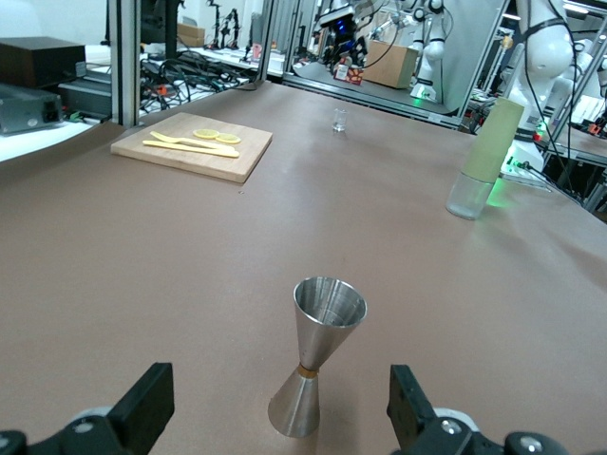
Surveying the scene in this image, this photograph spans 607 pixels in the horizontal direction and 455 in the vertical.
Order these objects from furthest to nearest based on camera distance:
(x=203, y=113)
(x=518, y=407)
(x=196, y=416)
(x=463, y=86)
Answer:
(x=463, y=86) > (x=203, y=113) > (x=518, y=407) > (x=196, y=416)

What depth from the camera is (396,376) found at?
13.8 centimetres

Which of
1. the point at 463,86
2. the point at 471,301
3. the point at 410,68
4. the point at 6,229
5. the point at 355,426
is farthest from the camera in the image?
the point at 410,68

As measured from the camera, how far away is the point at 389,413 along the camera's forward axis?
0.477 feet

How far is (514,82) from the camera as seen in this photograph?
1110mm

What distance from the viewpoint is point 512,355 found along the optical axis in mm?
399

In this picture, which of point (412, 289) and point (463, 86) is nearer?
point (412, 289)

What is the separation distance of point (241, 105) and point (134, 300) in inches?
39.30

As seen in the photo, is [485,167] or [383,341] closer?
[383,341]

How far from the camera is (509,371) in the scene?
1.231 ft

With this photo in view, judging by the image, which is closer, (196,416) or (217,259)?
(196,416)

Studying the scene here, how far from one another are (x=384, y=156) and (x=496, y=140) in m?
0.395

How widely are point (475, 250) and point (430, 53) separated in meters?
2.700

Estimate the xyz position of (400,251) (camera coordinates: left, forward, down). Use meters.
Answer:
(-0.148, 0.561, 0.036)

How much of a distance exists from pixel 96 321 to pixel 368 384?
0.807 feet

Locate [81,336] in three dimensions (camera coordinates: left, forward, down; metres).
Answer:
(0.185, 0.304, 0.091)

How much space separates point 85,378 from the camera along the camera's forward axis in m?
0.272

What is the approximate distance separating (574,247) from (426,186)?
0.326 metres

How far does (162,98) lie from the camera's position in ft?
3.312

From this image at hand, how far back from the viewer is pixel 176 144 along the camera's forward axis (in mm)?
699

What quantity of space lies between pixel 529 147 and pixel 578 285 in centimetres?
68.7

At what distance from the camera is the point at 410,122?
1.726 meters

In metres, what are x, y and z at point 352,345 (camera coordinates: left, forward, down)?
(-0.049, 0.363, 0.117)
